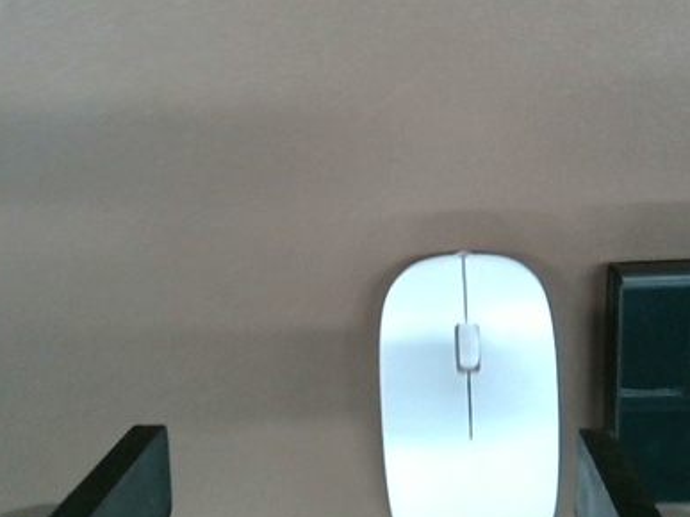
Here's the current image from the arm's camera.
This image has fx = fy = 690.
Looking at the image, is the mouse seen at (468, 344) situated on the gripper's left or right?
(A) right
(B) left
Answer: (A)
Up or down, and how much, to bring the fingers in line with the mouse in the wrist camera picture?
Answer: 1.4 cm up.
Along the gripper's forward direction, how far do the fingertips have left to the mouse?
(A) 5.2 cm
(B) 1.6 cm
(C) 3.5 cm
(D) 2.4 cm
Answer: (A)
